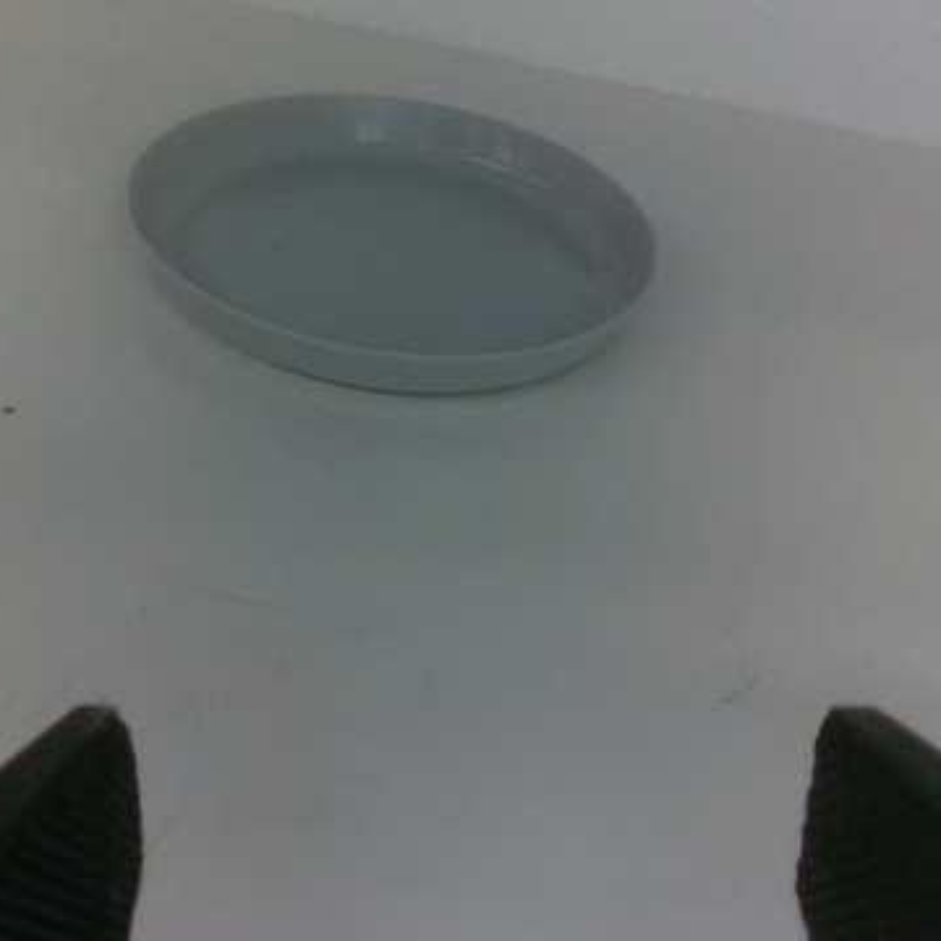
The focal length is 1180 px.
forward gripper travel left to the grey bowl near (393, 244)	33.7 cm
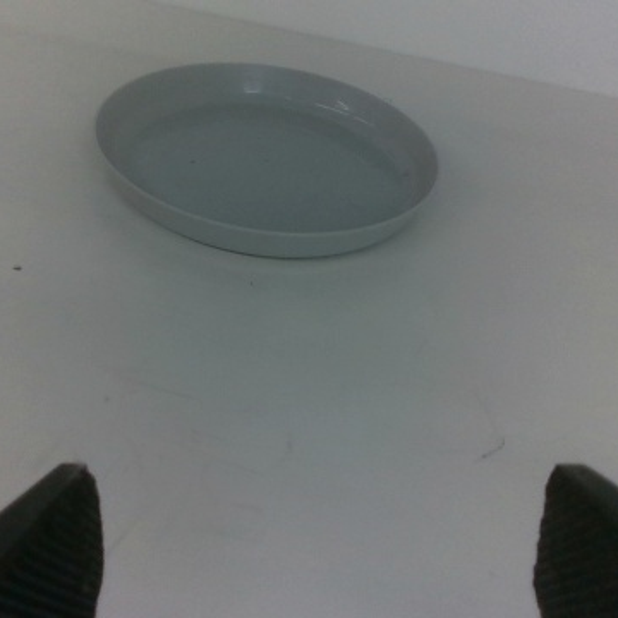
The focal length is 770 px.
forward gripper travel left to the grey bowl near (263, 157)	34.1 cm
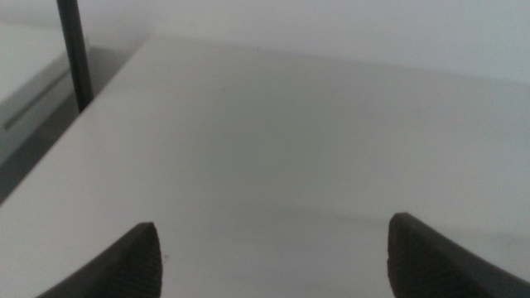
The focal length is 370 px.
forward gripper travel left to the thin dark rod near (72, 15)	31.3 cm
